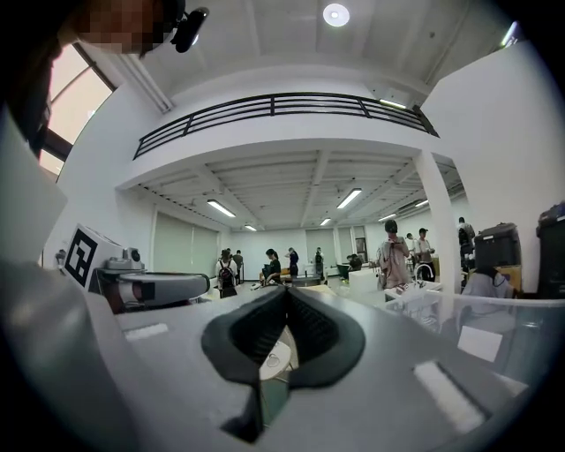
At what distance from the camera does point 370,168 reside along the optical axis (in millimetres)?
2317

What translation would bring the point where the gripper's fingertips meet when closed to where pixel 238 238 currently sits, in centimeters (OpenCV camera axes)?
(-205.5, 68.7, 545.5)

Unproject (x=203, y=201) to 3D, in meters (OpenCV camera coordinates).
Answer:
(-2.313, -0.554, 3.362)

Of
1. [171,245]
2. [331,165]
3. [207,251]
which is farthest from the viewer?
[207,251]

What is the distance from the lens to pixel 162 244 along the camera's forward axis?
2999 mm

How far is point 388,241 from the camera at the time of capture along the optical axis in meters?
1.764

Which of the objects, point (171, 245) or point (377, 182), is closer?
point (377, 182)

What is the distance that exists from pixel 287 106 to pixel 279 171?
112.0cm

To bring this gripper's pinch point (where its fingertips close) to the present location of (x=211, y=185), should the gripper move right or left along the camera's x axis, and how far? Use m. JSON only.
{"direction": "left", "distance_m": 1.418}

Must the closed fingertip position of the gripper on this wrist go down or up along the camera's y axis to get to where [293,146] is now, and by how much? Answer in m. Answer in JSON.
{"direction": "up", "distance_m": 0.955}

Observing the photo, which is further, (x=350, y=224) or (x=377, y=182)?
(x=350, y=224)

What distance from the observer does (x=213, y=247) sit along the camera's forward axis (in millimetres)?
5296

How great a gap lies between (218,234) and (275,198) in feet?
11.517

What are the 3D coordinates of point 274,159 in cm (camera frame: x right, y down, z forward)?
(-20.1, -99.8, 202.8)

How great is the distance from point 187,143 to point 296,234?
4.724 metres

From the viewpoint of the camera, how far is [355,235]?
17.163ft

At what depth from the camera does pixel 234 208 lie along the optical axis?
3876 millimetres

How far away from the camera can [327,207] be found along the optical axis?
4.612 meters

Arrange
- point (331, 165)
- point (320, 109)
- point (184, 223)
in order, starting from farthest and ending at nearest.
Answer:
1. point (184, 223)
2. point (331, 165)
3. point (320, 109)

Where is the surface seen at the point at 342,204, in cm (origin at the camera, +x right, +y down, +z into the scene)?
(146.8, -45.8, 339.3)

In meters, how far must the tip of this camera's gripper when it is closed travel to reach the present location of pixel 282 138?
1.611

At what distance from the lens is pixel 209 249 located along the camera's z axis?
5.075m

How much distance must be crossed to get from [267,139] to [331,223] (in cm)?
453.3

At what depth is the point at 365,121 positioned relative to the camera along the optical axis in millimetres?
1429

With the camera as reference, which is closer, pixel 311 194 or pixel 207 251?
pixel 311 194

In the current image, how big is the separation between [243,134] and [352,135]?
1.322m

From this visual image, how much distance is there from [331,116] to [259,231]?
483.5 centimetres
